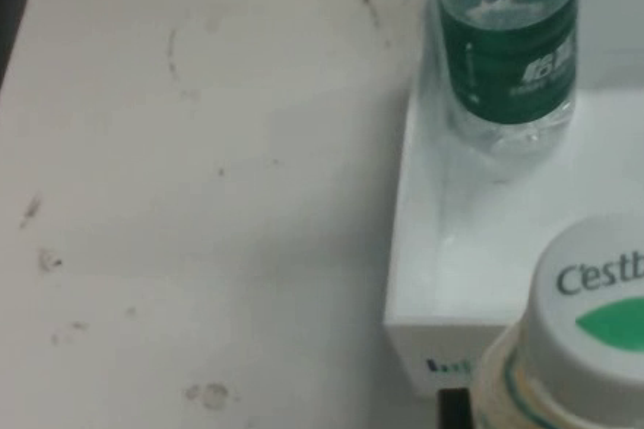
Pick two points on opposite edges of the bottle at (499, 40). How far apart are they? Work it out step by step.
Real size ≈ 5.7 cm
Edge pixels: (441, 40), (574, 40)
Size in the image = 574 - 441 = 133 px
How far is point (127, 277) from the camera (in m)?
0.452
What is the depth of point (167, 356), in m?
0.427
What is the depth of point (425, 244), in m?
0.395
